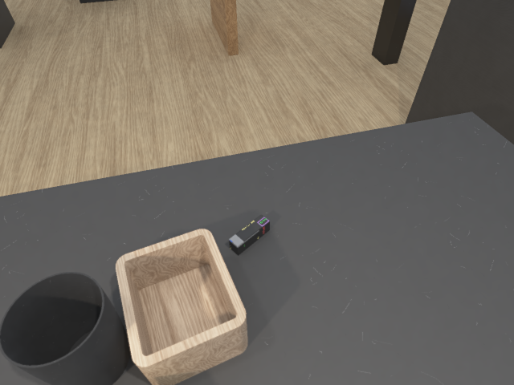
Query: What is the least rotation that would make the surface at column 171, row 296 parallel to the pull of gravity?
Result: About 90 degrees
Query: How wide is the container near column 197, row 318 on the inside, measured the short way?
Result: About 0.08 m
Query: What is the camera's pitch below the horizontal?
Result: About 47 degrees
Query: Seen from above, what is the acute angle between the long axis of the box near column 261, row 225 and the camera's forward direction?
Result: About 46 degrees
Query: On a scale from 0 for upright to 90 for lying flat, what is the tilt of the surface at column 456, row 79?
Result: About 0 degrees
